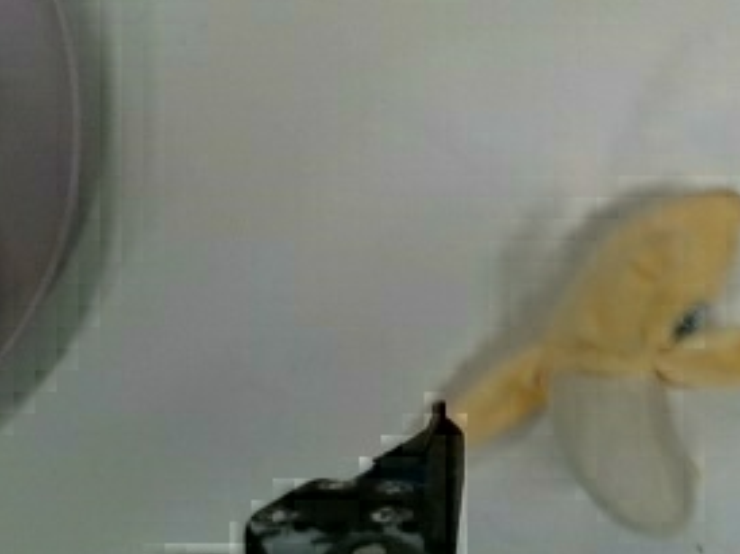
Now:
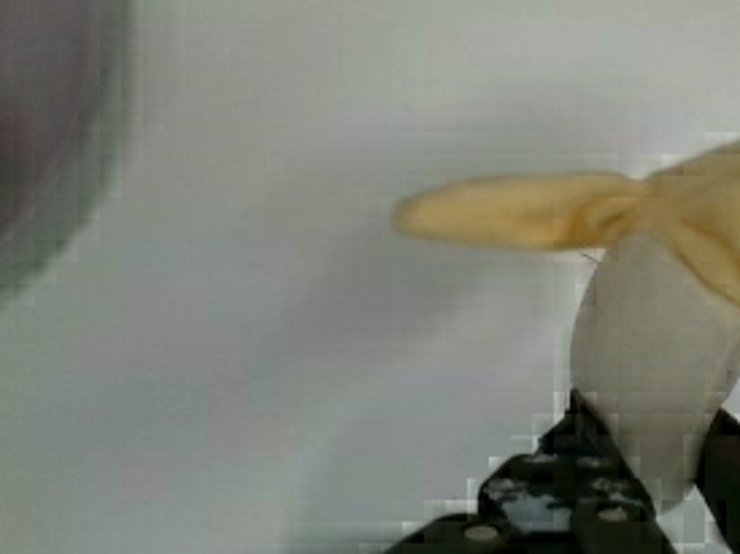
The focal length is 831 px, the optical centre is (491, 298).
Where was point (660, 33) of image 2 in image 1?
out of view
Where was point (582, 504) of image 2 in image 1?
on the gripper
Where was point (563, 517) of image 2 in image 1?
on the gripper
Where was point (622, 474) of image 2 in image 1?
on the gripper
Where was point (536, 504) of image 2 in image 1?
on the gripper
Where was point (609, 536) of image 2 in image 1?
on the gripper
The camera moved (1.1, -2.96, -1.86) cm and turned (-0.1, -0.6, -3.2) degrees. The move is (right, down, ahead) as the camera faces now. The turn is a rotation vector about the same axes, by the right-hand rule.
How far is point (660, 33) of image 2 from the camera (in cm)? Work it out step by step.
In image 1: out of view, so can't triangulate
Depth ≈ 27.2 cm
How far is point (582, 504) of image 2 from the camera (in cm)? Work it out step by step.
In image 1: it moves with the camera, so can't triangulate
Depth ≈ 11.8 cm
